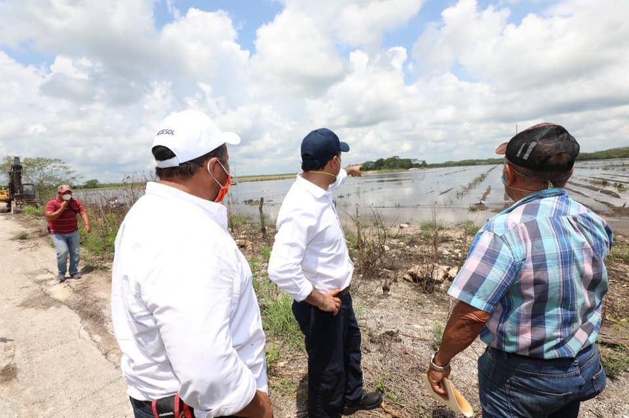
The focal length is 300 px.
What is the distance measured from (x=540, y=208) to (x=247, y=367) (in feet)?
4.36

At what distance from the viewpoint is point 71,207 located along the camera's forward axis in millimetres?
5793

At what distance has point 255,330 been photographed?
1.20 meters

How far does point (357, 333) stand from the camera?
7.50ft

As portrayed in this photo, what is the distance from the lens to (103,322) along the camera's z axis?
3.97 m

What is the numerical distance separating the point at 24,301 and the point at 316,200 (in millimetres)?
5703

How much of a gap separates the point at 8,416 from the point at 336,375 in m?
2.72

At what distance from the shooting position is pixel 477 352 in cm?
297

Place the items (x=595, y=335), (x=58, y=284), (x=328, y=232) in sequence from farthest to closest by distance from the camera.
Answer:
(x=58, y=284) → (x=328, y=232) → (x=595, y=335)

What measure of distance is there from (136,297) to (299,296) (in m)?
0.97

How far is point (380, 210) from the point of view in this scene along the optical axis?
61.5 feet

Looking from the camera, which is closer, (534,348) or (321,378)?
(534,348)

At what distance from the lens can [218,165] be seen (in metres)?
1.26

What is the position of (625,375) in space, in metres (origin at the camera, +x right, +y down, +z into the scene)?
(2.71, 1.45, 2.61)

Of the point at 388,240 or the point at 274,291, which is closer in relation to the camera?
the point at 274,291

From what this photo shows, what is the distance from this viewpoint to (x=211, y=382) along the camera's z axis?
95 cm

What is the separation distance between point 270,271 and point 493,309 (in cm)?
116

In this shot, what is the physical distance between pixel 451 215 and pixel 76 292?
15396 millimetres

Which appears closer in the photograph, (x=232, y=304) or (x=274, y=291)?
(x=232, y=304)

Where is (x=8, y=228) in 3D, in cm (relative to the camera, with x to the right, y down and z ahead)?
(-1273, 80, 1243)

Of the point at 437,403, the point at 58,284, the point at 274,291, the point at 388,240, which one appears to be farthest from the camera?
the point at 388,240

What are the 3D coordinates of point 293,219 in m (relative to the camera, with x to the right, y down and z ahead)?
(-0.13, 0.06, 1.85)

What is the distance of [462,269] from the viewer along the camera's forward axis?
128cm
